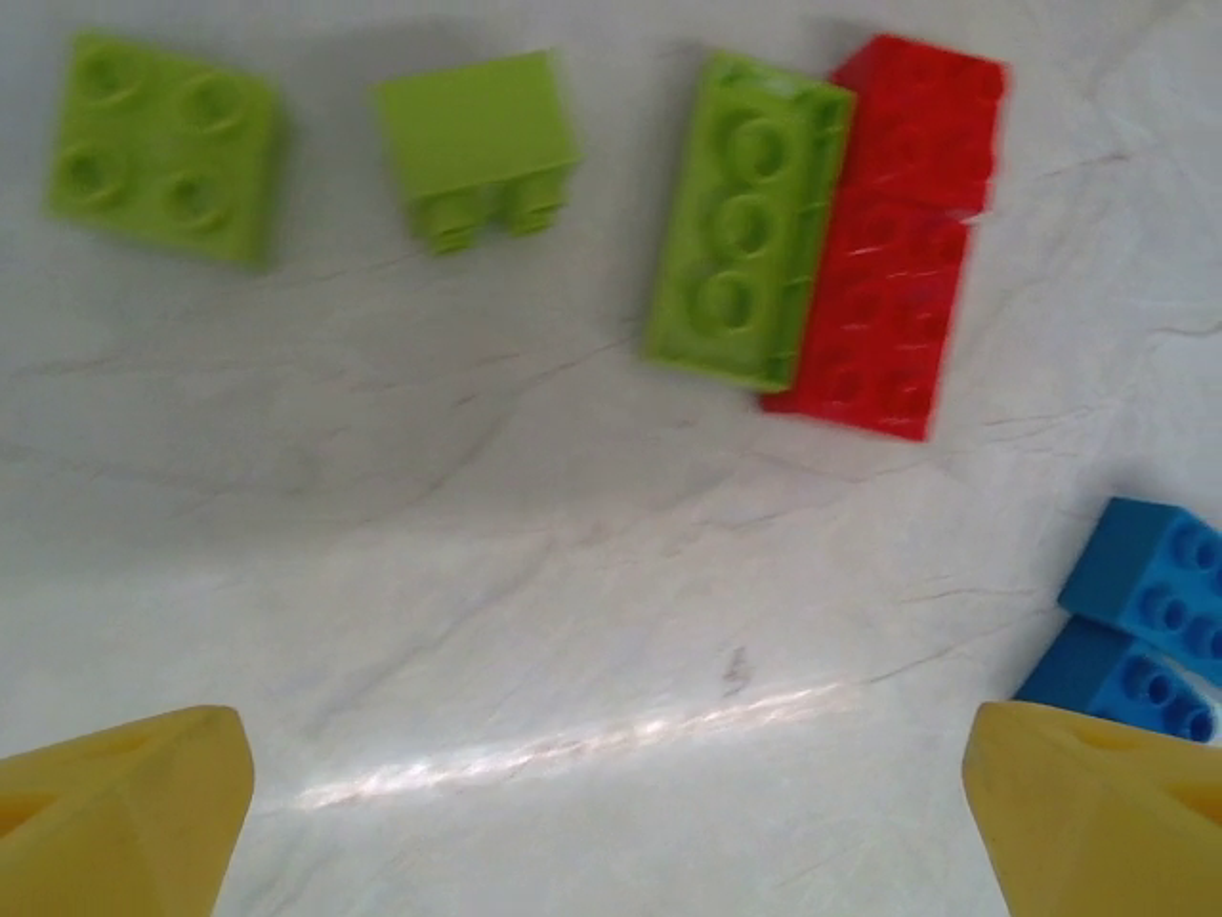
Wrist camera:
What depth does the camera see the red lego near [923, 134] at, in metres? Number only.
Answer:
0.153
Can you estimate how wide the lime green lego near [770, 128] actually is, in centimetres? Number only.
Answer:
3.2
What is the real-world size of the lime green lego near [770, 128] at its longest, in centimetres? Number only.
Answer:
6.3
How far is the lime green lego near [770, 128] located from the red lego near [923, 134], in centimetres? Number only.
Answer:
3.1
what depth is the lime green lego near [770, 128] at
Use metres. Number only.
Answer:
0.154
